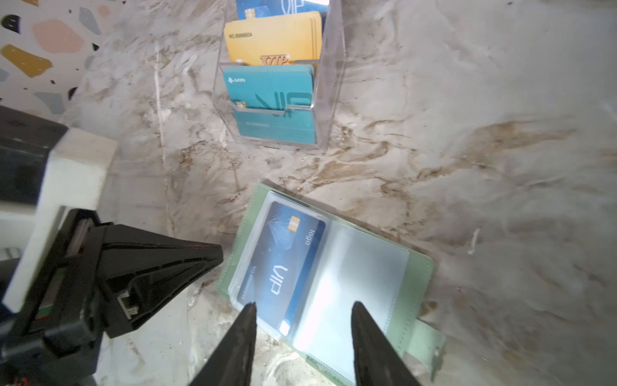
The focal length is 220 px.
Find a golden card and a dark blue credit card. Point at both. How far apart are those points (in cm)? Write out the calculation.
Golden card: pixel (281, 39), depth ~ 17.6 cm
Dark blue credit card: pixel (273, 286), depth ~ 17.7 cm
Offset across the image ~ 18.9 cm
Depth offset = 17.7 - 17.6 = 0.1 cm
Distance = sqrt(offset across the image**2 + depth offset**2) = sqrt(18.9**2 + 0.1**2) = 18.9 cm
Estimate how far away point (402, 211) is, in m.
0.168
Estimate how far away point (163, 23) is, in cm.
33.7
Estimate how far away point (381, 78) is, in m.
0.196
